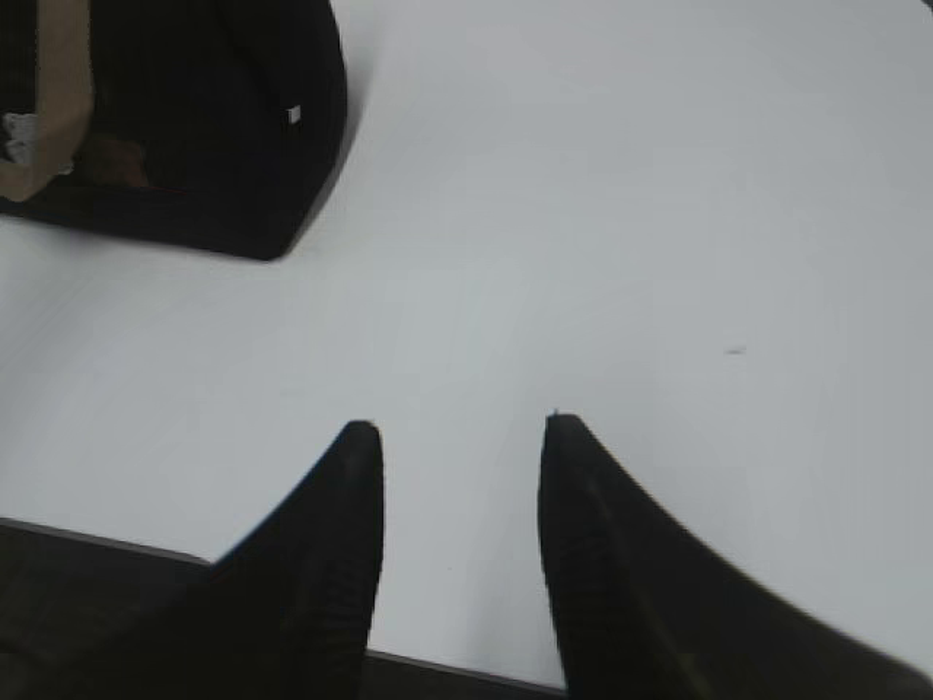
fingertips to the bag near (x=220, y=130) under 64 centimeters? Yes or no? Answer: yes
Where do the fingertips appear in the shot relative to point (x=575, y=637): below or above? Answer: above
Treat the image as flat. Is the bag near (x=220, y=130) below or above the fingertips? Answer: above
